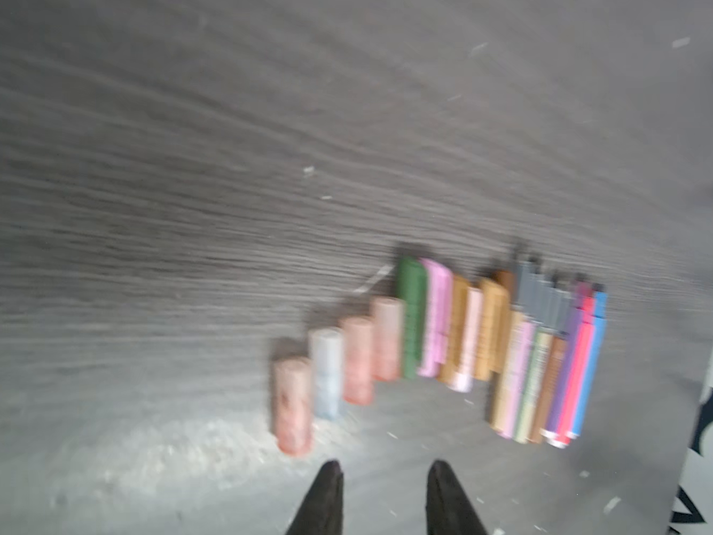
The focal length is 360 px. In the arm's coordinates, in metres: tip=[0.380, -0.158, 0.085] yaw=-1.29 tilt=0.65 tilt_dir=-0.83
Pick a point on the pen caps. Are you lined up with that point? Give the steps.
Pen caps: pixel (386, 338)
Going straight down, the gripper lands at: (286, 382)
Gap right in the picture ~ 0.048 m
Gap up in the picture ~ 0.010 m
Picture right, in the arm's axes = (cos(yaw), sin(yaw)) = (cos(-1.29), sin(-1.29)) = (0.277, -0.961)
Picture up, in the arm's axes = (-sin(yaw), cos(yaw)) = (0.961, 0.277)
Move = gap right * picture right + gap up * picture up = 0.048 * (0.277, -0.961) + 0.010 * (0.961, 0.277) = (0.023, -0.043) m
Target = tip + move = (0.380, -0.158) + (0.023, -0.043) = (0.403, -0.201) m
Length of the move = sqrt(0.023**2 + (-0.043)**2) = 0.049 m
Lined up (within 0.02 m)? 0.049 >= 0.02, so no
